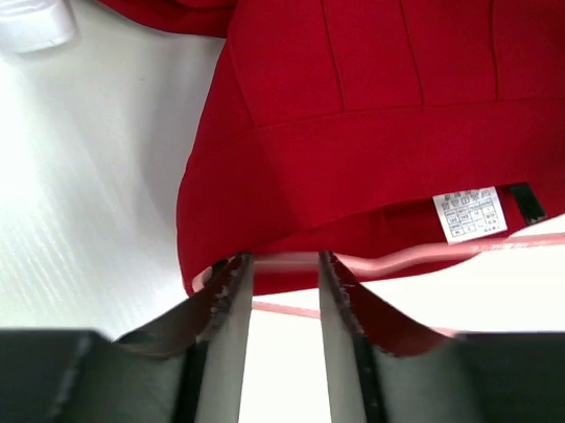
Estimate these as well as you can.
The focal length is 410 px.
Along the camera's viewing axis, the point at (382,65) is 18.0 cm out.
Looking through the camera, the point at (5,266) is about 18.9 cm away.
Taking depth into account, the point at (53,243) and the point at (453,102) are 19.8 cm apart.
From the viewpoint of this photo, the point at (442,251) is 24.4 cm away.
From the camera's viewpoint, the farther of the point at (53,243) and the point at (309,14) is the point at (53,243).
The camera is separated from the point at (453,102) by 19.4 cm.
In camera coordinates, the point at (551,96) has a depth of 21.0 cm.
